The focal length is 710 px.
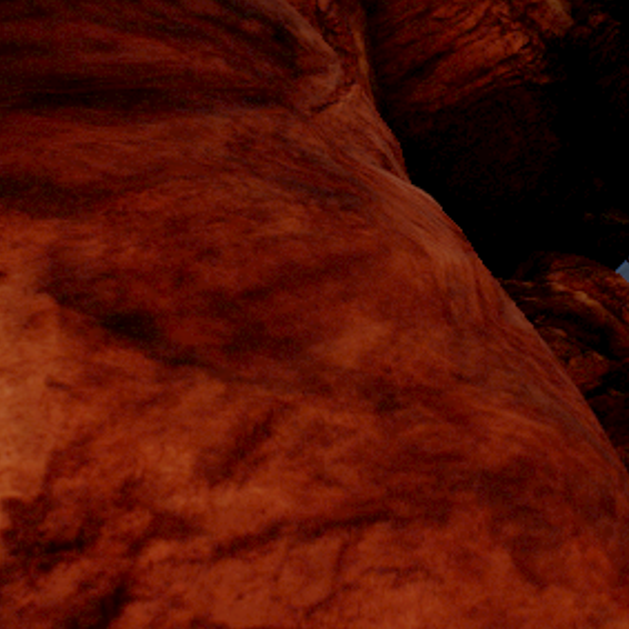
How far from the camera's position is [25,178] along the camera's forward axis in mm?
7629

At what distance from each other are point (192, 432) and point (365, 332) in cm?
212

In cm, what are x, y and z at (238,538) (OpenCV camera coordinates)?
(-57, 179, 663)

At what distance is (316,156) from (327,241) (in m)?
2.31

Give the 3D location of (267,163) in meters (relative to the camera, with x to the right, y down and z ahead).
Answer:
(-0.58, -1.98, 9.13)

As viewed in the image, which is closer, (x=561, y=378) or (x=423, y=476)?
(x=423, y=476)

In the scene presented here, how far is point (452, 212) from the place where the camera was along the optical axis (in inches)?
849

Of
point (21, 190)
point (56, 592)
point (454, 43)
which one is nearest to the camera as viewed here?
point (56, 592)

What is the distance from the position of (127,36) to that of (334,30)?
8909mm

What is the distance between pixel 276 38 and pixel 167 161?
480 cm

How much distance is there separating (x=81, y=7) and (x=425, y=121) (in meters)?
11.5

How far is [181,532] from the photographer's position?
6.55 meters

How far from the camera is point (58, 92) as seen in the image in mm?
9274

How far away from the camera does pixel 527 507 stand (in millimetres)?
7054

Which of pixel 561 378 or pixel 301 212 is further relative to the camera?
pixel 561 378

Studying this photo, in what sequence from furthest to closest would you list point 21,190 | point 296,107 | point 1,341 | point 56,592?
point 296,107
point 21,190
point 1,341
point 56,592

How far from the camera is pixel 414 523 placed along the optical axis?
688cm

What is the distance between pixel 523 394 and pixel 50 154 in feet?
19.0

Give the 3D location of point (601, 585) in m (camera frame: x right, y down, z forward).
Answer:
(2.73, 2.48, 7.01)

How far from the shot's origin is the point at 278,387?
7290mm

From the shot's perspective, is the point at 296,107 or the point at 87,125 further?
the point at 296,107

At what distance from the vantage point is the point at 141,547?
257 inches

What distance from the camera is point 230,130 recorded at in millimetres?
9436
